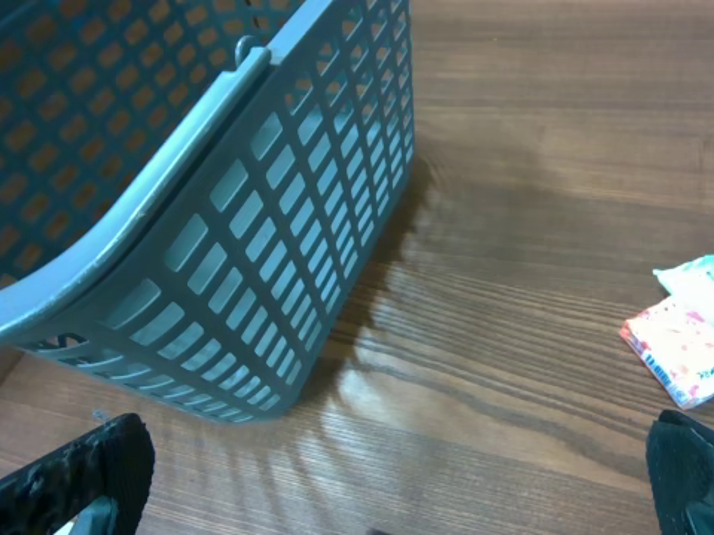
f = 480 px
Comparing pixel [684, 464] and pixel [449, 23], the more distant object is pixel [449, 23].
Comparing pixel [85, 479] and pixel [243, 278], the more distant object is pixel [243, 278].
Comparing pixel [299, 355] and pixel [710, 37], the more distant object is pixel [710, 37].
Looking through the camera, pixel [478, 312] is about 434 millimeters away.
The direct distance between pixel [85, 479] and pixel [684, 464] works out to 97 millimeters.
